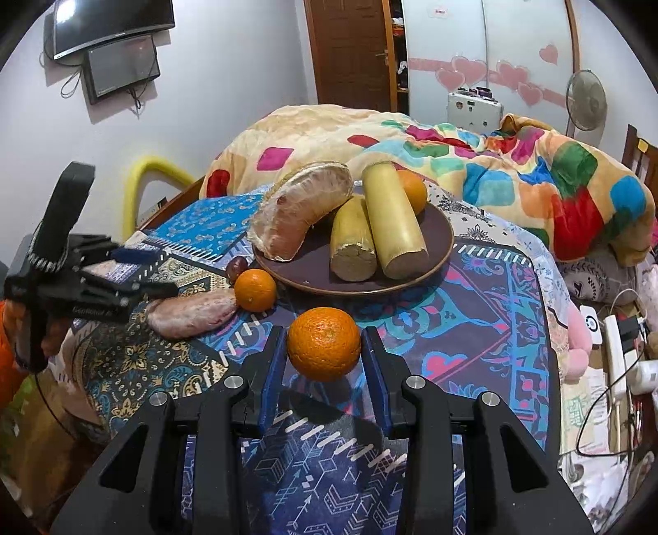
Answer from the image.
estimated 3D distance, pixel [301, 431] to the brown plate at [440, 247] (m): 0.177
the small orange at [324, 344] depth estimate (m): 0.108
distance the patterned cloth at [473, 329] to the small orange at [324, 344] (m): 0.120
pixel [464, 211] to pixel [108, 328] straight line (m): 0.445
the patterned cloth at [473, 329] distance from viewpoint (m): 0.157
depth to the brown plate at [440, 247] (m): 0.202
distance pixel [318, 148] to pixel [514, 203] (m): 0.446
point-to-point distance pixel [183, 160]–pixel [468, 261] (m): 1.508
